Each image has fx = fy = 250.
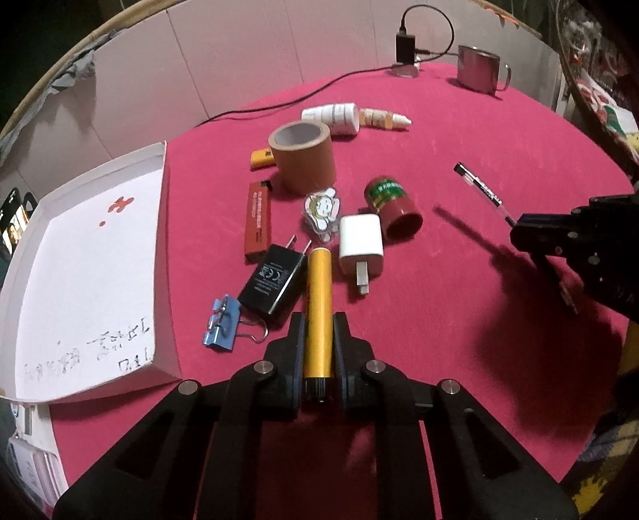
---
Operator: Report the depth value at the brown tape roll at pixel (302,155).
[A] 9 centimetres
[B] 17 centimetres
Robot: [B]
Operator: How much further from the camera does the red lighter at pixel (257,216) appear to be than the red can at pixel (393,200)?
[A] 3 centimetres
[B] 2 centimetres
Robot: [A]
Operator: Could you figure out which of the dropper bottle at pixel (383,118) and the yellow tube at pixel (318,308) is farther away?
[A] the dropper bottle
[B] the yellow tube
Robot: [A]
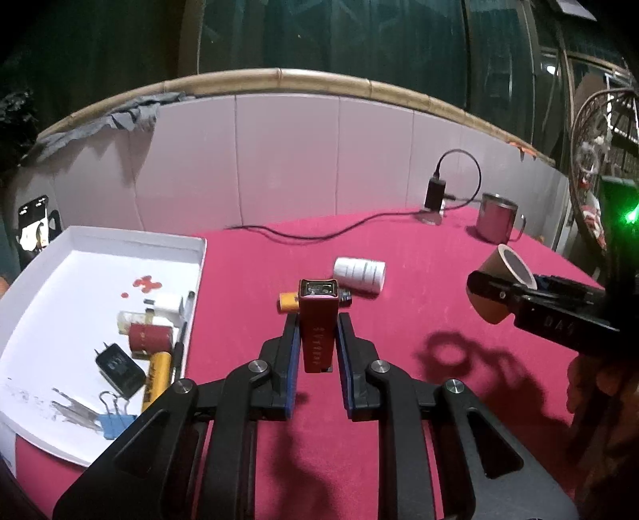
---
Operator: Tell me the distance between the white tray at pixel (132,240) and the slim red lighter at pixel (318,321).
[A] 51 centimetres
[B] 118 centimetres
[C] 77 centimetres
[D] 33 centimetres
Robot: [D]
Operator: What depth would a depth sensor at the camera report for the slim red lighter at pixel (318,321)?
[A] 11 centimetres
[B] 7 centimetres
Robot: [A]
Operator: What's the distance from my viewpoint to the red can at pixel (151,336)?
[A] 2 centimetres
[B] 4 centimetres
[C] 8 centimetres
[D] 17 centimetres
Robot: [D]
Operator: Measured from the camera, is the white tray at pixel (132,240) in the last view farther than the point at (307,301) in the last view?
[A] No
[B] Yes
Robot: [B]
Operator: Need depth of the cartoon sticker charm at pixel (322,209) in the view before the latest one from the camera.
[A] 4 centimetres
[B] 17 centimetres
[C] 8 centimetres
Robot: [B]
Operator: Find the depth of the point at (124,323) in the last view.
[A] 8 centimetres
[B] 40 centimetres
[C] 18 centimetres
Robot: [C]
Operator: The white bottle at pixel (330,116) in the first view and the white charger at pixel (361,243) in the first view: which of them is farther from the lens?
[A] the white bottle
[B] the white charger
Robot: [A]
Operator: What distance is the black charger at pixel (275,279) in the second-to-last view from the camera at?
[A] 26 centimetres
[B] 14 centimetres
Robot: [B]
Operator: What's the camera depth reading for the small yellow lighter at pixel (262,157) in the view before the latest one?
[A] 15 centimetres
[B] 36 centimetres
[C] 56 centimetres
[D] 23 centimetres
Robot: [D]
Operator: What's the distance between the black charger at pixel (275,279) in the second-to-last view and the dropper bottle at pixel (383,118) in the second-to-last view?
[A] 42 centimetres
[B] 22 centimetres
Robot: [B]
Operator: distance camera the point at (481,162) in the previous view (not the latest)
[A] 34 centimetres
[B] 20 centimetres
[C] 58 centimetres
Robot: [B]
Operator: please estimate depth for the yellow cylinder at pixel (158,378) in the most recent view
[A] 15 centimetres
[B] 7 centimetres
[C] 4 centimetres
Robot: [A]
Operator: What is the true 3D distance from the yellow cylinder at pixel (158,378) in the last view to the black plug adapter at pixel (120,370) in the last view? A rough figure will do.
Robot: 3 centimetres
